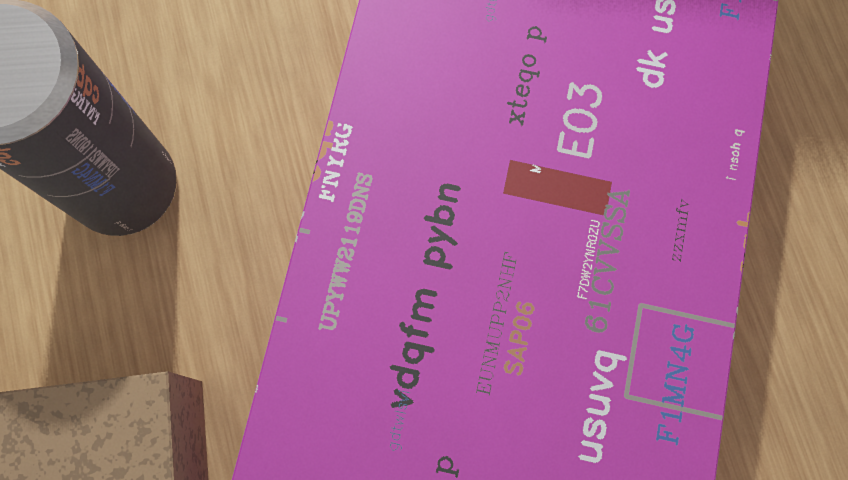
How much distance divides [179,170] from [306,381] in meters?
0.140

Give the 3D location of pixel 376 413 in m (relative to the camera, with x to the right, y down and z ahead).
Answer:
(-0.019, 0.069, 0.328)

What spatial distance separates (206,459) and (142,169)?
0.132 m

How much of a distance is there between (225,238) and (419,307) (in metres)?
0.116

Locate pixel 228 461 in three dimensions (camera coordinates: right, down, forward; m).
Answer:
(-0.089, 0.100, 0.376)

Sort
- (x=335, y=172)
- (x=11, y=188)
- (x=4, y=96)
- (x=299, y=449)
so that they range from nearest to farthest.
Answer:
(x=4, y=96), (x=299, y=449), (x=335, y=172), (x=11, y=188)

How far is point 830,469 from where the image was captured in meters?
0.382

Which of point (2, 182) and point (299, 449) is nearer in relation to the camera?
point (299, 449)

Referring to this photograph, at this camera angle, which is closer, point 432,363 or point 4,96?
point 4,96

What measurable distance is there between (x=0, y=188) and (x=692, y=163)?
32.5cm

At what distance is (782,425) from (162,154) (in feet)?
1.026

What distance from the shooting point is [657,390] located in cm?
33.2

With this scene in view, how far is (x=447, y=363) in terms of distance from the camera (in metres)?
0.333

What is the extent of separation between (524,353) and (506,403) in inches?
0.84

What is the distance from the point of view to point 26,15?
11.01 inches

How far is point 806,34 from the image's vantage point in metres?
0.433

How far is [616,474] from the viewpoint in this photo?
324 mm

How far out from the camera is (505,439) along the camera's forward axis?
0.327 m

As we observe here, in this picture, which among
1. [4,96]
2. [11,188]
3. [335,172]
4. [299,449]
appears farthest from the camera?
[11,188]

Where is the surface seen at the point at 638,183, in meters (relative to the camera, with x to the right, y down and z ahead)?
(0.091, -0.024, 0.353)

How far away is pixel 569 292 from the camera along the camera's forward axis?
34.1cm

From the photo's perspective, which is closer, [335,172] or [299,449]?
[299,449]

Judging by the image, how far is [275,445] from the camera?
324 millimetres
